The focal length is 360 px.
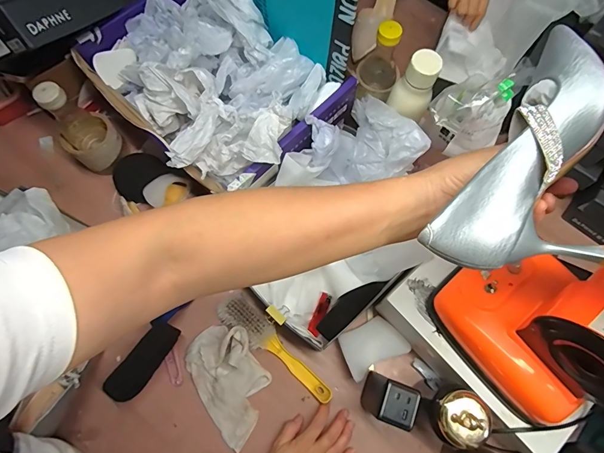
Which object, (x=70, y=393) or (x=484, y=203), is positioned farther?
(x=70, y=393)

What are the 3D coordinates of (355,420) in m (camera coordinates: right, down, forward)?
(0.087, 0.314, 0.587)

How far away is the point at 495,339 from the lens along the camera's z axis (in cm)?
45.3

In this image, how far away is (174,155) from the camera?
0.541 meters

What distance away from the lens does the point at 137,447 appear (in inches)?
22.40

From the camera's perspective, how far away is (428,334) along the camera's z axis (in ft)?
1.709

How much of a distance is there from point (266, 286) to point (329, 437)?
24.5 centimetres

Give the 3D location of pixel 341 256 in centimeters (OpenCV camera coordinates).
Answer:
(3.3, 2.5, 30.7)

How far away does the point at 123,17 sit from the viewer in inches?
25.82

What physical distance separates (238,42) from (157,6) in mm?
171

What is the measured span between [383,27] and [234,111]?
0.284 metres

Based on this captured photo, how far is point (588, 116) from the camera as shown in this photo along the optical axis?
263 mm

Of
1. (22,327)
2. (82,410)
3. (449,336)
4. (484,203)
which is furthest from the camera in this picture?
(82,410)

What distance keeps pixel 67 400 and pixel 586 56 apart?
28.12 inches

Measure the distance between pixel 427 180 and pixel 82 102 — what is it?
2.356ft

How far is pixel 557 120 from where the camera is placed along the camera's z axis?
0.263 metres

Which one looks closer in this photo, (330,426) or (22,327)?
(22,327)

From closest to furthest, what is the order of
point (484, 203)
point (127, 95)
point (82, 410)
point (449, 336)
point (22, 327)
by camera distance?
point (22, 327) → point (484, 203) → point (449, 336) → point (82, 410) → point (127, 95)

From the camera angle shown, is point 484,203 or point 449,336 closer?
point 484,203

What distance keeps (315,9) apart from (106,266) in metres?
0.494

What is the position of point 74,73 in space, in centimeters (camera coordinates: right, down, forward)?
(-42.3, -28.5, 69.8)

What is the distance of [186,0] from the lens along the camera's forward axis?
2.332 ft

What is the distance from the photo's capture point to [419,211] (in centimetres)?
30.0
